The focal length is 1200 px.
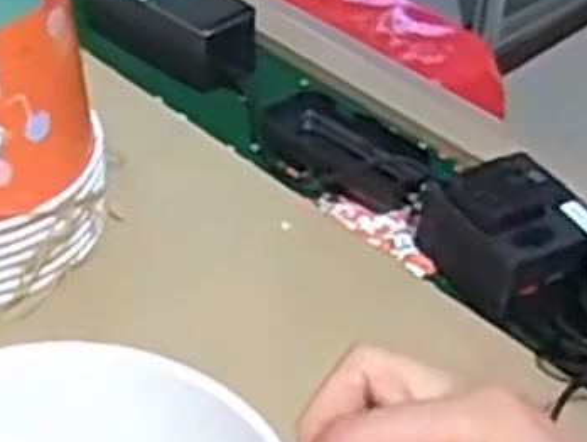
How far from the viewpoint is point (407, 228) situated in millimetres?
703

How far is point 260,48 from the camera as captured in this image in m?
0.839

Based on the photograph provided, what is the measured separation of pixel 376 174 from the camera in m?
0.730

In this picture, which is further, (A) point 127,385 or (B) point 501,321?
(B) point 501,321

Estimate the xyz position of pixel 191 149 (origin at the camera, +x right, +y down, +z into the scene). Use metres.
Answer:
(-0.063, -0.044, 0.743)

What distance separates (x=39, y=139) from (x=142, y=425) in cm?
22.9

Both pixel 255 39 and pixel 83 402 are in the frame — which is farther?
pixel 255 39

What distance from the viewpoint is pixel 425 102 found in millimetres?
790

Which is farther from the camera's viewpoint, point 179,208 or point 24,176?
point 179,208

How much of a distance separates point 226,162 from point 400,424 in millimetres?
408

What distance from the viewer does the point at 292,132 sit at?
759 millimetres

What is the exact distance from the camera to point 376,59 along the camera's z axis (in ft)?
2.762

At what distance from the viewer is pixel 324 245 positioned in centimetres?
68.6

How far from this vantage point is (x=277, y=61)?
2.750ft

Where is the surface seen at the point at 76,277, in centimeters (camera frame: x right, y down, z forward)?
(-11.5, 3.0, 63.3)

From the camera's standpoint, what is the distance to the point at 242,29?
2.732ft

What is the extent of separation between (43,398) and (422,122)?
41.8 cm

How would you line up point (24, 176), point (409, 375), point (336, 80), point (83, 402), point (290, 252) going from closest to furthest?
point (409, 375)
point (83, 402)
point (24, 176)
point (290, 252)
point (336, 80)

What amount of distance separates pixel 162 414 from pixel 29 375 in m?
0.049

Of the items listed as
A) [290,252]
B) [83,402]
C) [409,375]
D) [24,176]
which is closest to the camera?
[409,375]

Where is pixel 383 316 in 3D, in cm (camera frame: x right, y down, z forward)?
(4.8, 5.1, 66.1)

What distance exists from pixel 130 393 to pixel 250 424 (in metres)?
0.043
